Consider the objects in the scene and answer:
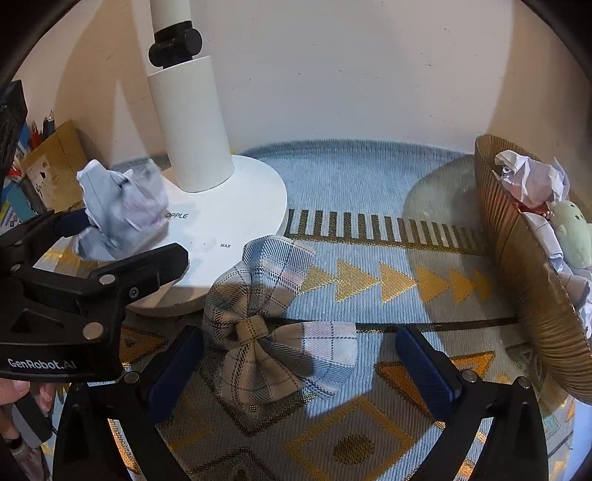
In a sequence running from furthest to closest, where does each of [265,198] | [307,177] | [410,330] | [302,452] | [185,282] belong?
[307,177]
[265,198]
[185,282]
[410,330]
[302,452]

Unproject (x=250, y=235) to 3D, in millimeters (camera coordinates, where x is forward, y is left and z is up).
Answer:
(128, 27, 13)

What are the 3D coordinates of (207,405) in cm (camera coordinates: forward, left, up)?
(8.5, 4.2, -6.8)

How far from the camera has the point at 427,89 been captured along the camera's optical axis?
0.461 feet

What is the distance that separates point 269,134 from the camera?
0.202 meters

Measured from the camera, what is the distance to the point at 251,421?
0.080 meters

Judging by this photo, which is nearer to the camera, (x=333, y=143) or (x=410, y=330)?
(x=410, y=330)

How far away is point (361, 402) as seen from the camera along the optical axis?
0.083 m

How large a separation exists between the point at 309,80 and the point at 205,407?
0.797ft

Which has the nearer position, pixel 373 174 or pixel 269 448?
pixel 269 448

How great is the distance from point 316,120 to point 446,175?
5.62 inches

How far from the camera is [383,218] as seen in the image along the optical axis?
149mm

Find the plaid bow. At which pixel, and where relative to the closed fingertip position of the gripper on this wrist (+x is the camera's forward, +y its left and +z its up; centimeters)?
[253,330], offset (-3.6, 2.0, 0.6)

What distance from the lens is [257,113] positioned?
18.4cm

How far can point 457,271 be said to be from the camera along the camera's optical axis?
12.2 centimetres

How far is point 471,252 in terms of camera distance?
0.430ft

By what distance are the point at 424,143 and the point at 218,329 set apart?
0.241 m

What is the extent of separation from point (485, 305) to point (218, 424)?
0.535 feet
